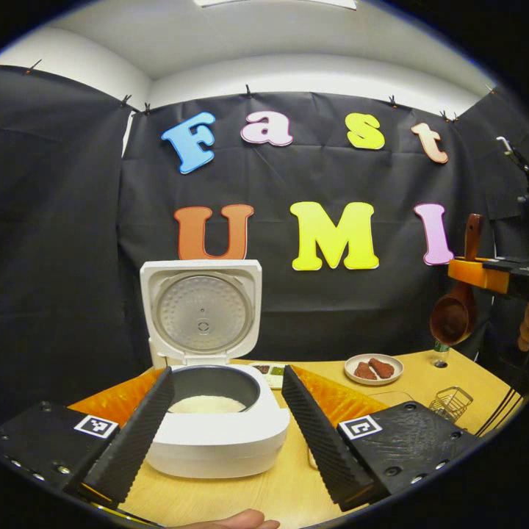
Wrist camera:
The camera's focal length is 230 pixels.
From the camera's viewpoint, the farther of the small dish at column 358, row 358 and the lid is the small dish.
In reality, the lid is 222 mm wide.
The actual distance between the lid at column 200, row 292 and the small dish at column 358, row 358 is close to 592 mm.
